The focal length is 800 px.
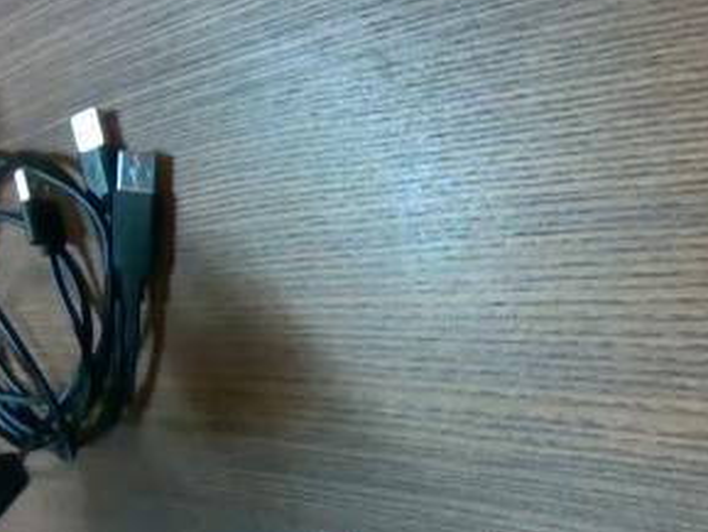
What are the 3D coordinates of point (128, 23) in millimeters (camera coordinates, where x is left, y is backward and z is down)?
(72, -268, -79)

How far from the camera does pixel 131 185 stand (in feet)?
0.874

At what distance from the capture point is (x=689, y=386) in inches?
6.48

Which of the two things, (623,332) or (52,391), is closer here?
(623,332)

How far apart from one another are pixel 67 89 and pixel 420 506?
0.192 meters

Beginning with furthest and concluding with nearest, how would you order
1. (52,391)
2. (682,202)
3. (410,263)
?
(52,391) > (410,263) > (682,202)

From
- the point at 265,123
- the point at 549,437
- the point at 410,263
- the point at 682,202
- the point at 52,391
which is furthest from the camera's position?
the point at 52,391

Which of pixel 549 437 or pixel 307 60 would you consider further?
pixel 307 60

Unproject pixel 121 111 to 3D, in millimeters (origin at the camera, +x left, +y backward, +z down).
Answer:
(77, -276, -52)

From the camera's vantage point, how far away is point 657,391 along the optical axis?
0.556 feet

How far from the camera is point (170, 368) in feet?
0.901

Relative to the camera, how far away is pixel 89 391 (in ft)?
0.969

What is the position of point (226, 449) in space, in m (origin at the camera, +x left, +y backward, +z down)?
(0.040, -0.262, 0.060)

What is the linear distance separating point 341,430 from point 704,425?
0.103 metres

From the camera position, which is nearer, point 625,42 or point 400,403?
point 625,42

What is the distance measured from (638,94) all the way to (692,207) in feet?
0.088

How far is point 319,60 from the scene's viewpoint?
0.721 ft

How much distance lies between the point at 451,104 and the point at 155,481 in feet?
0.578

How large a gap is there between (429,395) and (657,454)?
6.1cm

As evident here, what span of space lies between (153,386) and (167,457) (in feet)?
0.083

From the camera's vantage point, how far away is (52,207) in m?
0.303

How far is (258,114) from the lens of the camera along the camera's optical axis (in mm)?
236

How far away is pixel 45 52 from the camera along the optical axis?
0.300m
